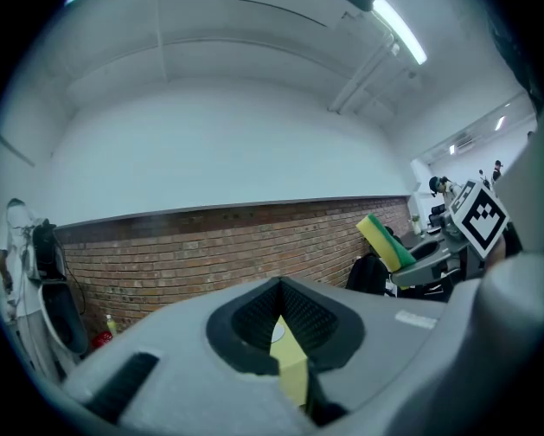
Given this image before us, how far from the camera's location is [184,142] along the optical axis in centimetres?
80.1

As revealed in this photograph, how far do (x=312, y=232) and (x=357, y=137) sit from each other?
5.392 ft

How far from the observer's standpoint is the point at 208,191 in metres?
0.79

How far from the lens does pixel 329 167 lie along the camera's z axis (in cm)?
115.9

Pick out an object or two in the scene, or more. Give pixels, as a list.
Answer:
- table (291, 363)

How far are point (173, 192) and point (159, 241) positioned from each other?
1.201 ft

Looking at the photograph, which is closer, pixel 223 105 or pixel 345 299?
pixel 345 299

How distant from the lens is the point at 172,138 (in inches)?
30.56

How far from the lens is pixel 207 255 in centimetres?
83.0

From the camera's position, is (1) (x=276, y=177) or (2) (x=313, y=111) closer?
(1) (x=276, y=177)

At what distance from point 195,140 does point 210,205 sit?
551mm

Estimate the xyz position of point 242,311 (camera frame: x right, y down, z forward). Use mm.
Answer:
(-17, 55, 66)

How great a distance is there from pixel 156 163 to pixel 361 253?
2.03 m

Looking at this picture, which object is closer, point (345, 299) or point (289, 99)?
point (345, 299)

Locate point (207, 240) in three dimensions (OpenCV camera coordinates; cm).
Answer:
(-45.2, 16.1, 85.2)

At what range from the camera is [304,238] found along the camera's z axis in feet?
3.51

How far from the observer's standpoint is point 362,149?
1475 millimetres

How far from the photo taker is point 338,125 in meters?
1.42
